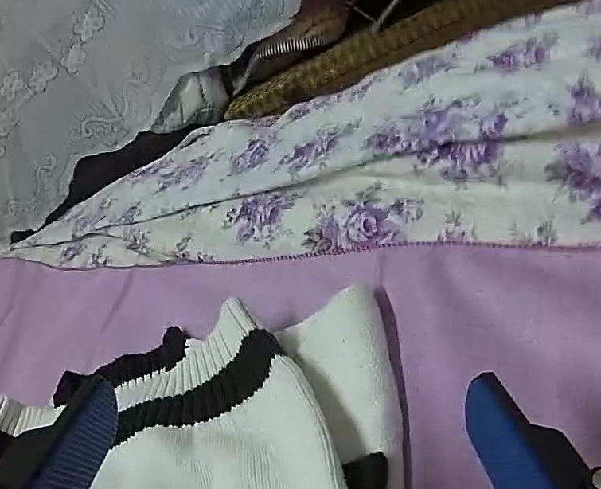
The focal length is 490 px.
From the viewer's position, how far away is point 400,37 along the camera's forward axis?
0.481m

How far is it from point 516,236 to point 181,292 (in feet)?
0.769

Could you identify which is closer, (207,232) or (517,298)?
(517,298)

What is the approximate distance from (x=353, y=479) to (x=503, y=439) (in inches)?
3.57

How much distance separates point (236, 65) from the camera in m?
0.561

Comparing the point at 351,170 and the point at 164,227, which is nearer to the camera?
the point at 351,170

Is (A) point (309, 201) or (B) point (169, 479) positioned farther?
(A) point (309, 201)

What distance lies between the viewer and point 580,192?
0.224 m

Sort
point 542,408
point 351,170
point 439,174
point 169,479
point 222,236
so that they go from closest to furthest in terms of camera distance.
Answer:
point 542,408, point 169,479, point 439,174, point 351,170, point 222,236

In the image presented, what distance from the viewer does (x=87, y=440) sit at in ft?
0.312

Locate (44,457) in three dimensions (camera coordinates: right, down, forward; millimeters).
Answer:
(-48, 40, 78)

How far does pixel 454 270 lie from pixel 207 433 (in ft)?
0.481

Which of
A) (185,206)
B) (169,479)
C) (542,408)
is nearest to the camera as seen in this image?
(542,408)

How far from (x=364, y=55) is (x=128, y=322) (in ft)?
1.181

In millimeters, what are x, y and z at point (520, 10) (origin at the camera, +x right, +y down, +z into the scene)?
(230, -243, 434)

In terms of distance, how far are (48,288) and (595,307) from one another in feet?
1.706

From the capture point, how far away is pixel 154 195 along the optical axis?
484mm

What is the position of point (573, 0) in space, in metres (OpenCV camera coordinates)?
(0.288, -0.257, 0.414)

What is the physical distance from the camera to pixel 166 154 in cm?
63.4

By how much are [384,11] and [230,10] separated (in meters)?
0.168

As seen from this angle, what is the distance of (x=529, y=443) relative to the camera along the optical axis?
0.274 ft

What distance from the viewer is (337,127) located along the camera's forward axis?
0.361 metres

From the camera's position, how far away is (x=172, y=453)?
0.219 meters
